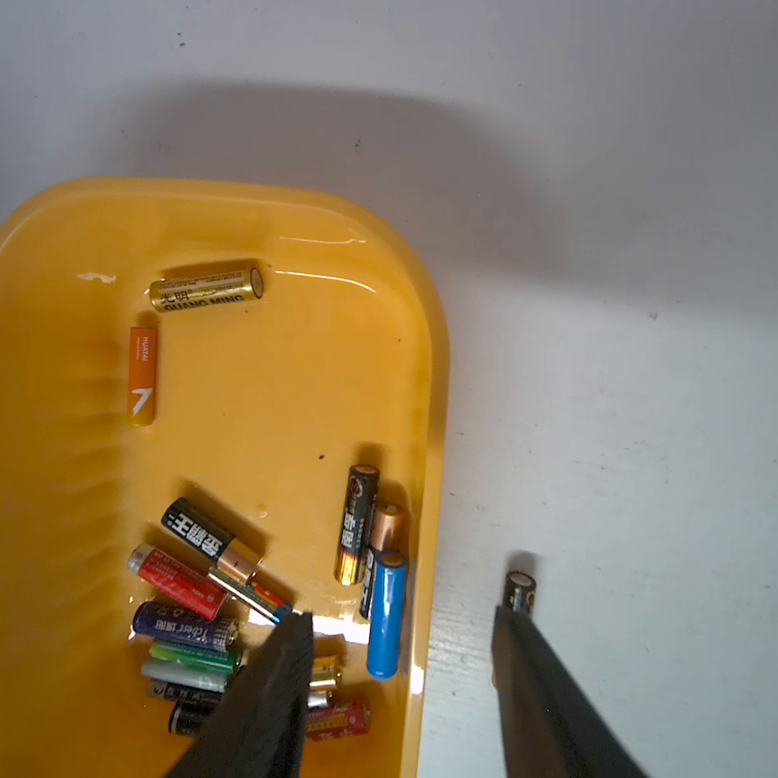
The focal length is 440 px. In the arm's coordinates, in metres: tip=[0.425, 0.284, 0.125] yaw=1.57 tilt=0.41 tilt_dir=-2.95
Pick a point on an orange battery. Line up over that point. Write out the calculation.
Orange battery: at (141, 395)
Going straight down, the gripper lands at: (417, 491)
Gap right in the image: about -0.128 m
Gap up in the image: about 0.040 m
Image right, in the arm's axes = (cos(yaw), sin(yaw)) = (cos(1.57), sin(1.57)) = (0.001, 1.000)
Image up, in the arm's axes = (-sin(yaw), cos(yaw)) = (-1.000, 0.001)
Move = gap right * image right + gap up * image up = -0.128 * (0.001, 1.000) + 0.040 * (-1.000, 0.001) = (-0.040, -0.128) m
New position = tip + move = (0.425, 0.284) + (-0.040, -0.128) = (0.385, 0.156) m
Distance to move = sqrt((-0.040)^2 + (-0.128)^2) = 0.134 m
Already lined up (within 0.02 m)? 0.134 >= 0.02, so no
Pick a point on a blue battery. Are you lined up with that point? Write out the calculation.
Blue battery: at (391, 563)
Going straight down, the gripper lands at: (417, 491)
Gap right in the image: about -0.010 m
Gap up in the image: about -0.024 m
Image right, in the arm's axes = (cos(yaw), sin(yaw)) = (cos(1.57), sin(1.57)) = (0.001, 1.000)
Image up, in the arm's axes = (-sin(yaw), cos(yaw)) = (-1.000, 0.001)
Move = gap right * image right + gap up * image up = -0.010 * (0.001, 1.000) + (-0.024) * (-1.000, 0.001) = (0.024, -0.010) m
New position = tip + move = (0.425, 0.284) + (0.024, -0.010) = (0.449, 0.274) m
Distance to move = sqrt(0.024^2 + (-0.010)^2) = 0.026 m
Lined up (within 0.02 m)? 0.026 >= 0.02, so no
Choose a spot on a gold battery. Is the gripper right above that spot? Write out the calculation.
Gold battery: at (231, 284)
Going straight down, the gripper lands at: (417, 491)
Gap right in the image: about -0.081 m
Gap up in the image: about 0.086 m
Image right, in the arm's axes = (cos(yaw), sin(yaw)) = (cos(1.57), sin(1.57)) = (0.001, 1.000)
Image up, in the arm's axes = (-sin(yaw), cos(yaw)) = (-1.000, 0.001)
Move = gap right * image right + gap up * image up = -0.081 * (0.001, 1.000) + 0.086 * (-1.000, 0.001) = (-0.086, -0.081) m
New position = tip + move = (0.425, 0.284) + (-0.086, -0.081) = (0.339, 0.203) m
Distance to move = sqrt((-0.086)^2 + (-0.081)^2) = 0.118 m
Lined up (within 0.02 m)? 0.118 >= 0.02, so no
